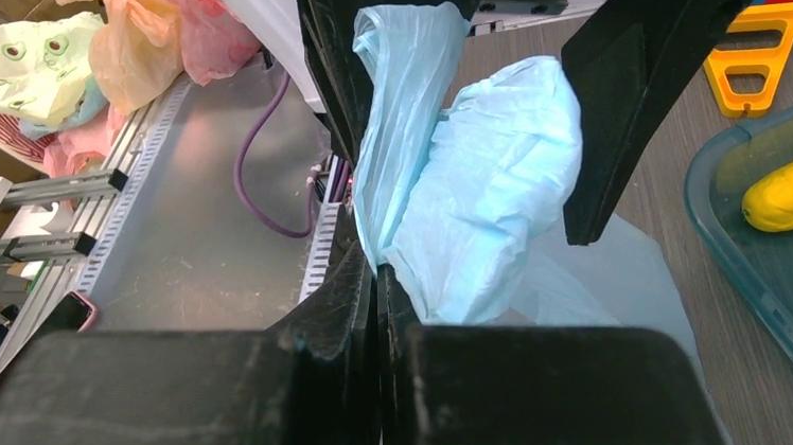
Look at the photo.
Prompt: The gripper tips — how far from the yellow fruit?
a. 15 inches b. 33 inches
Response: a

